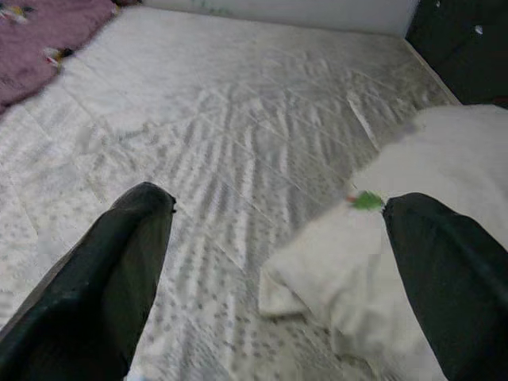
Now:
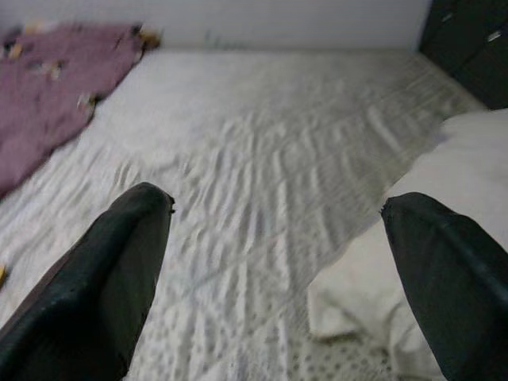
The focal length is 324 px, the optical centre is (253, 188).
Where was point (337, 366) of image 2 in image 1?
[281, 343]
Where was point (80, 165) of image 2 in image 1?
[41, 123]
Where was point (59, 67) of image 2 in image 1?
[26, 11]
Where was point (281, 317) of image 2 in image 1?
[232, 294]
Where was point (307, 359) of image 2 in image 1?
[253, 336]
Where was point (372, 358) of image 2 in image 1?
[315, 337]
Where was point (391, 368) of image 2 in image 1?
[331, 348]
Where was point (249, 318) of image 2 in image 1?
[201, 293]
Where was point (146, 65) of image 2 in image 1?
[123, 22]
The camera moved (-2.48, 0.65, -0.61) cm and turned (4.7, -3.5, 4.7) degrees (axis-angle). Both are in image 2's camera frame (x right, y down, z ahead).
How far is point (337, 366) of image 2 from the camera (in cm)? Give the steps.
In image 1: (281, 343)
Lens distortion: small
With the camera's turn undone = (281, 343) rotated by (-4.7, 3.5, -4.7) degrees = (317, 375)
Parallax in x = 317 - 337 = -20 px
Pixels from centre = 317 - 253 = 64 px
Depth = (focal length * move right - pixels from centre * move ahead) / parallax = (324 * (-2.48) - 64 * (-0.61)) / (-20) = (-803.52 - (-39.04)) / (-20) = -764.48 / (-20) = 38.2 cm
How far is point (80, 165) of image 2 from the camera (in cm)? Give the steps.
In image 1: (41, 123)
Lens distortion: small
With the camera's turn undone = (41, 123) rotated by (-4.7, 3.5, -4.7) degrees = (67, 168)
Parallax in x = 67 - 80 = -13 px
Pixels from centre = 67 - 253 = -186 px
Depth = (focal length * move right - pixels from centre * move ahead) / parallax = (324 * (-2.48) - (-186) * (-0.61)) / (-13) = (-803.52 - 113.46) / (-13) = -916.98 / (-13) = 70.5 cm
